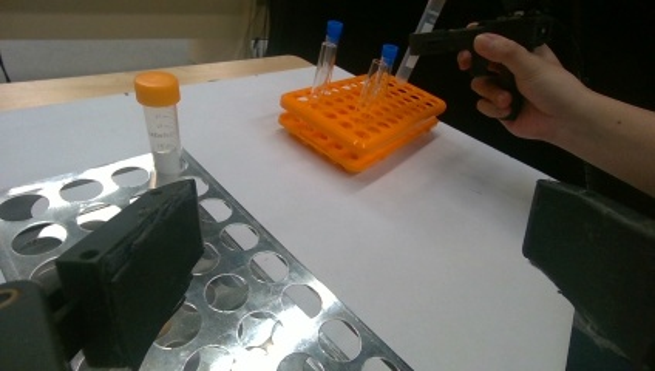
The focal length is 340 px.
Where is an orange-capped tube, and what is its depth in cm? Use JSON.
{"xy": [155, 84], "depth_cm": 16.5}
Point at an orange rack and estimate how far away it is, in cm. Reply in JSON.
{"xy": [351, 133], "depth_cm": 35.0}
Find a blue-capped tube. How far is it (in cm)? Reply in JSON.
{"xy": [335, 27], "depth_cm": 36.5}
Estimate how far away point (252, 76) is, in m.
0.526
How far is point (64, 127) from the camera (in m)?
0.318
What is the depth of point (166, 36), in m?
1.527
